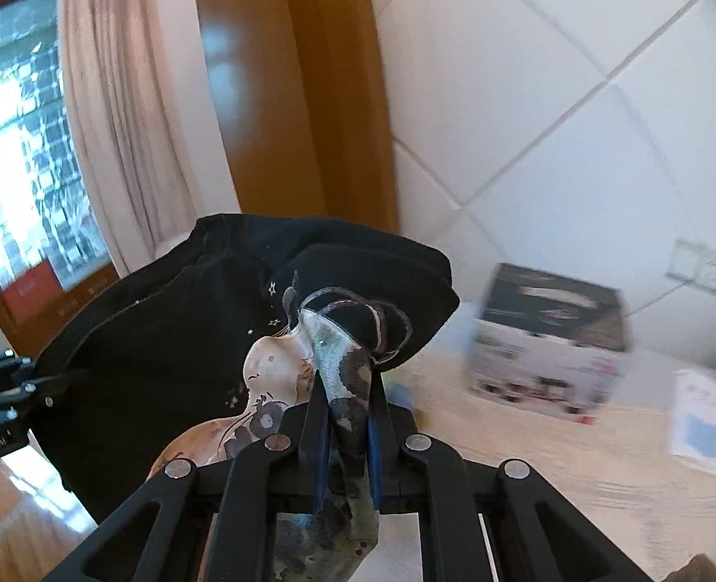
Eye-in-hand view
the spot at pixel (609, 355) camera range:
290mm
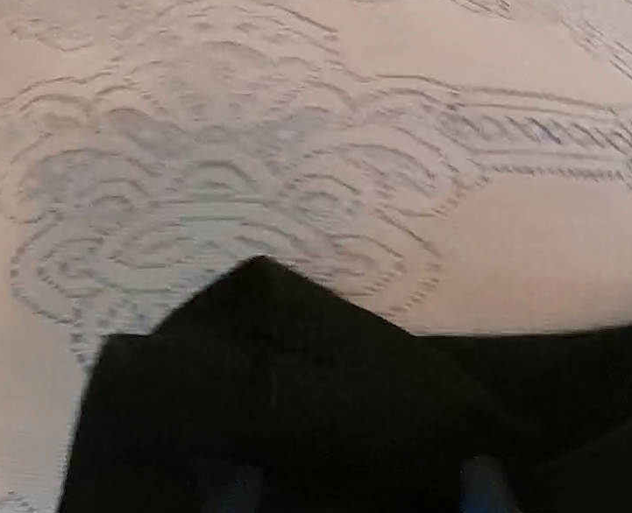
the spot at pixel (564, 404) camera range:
137mm
